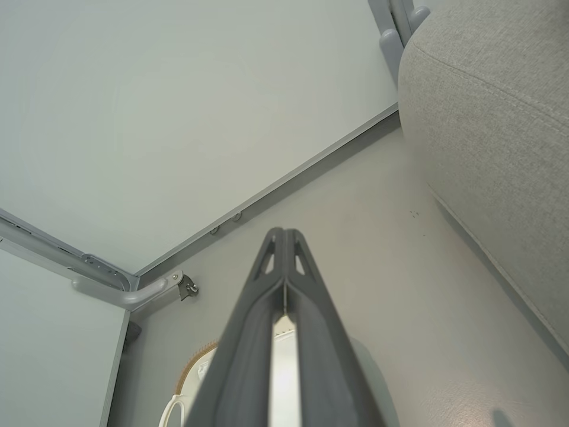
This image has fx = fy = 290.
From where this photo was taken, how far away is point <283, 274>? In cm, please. roughly 8 cm
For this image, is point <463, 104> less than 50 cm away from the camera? yes
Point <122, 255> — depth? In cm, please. roughly 86 cm
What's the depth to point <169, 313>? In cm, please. roughly 84 cm
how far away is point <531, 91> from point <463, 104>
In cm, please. roughly 6 cm
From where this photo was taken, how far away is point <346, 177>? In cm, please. roughly 75 cm
